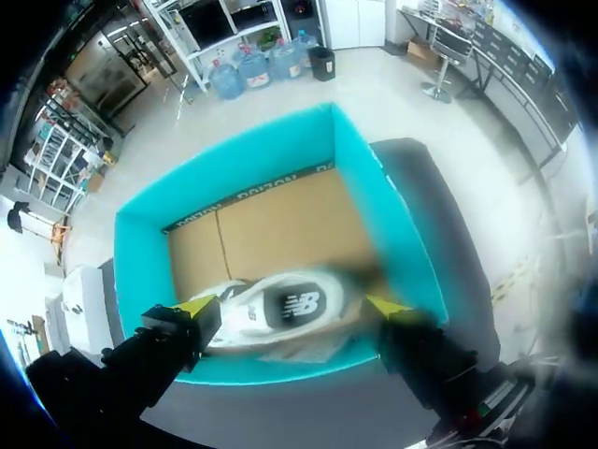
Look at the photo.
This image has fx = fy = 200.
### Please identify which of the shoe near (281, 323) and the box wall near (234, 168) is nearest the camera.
The shoe.

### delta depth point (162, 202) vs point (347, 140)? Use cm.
5.3 cm.

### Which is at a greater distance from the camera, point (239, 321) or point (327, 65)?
Point (327, 65).

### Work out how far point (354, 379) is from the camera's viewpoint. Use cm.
24.6 cm.

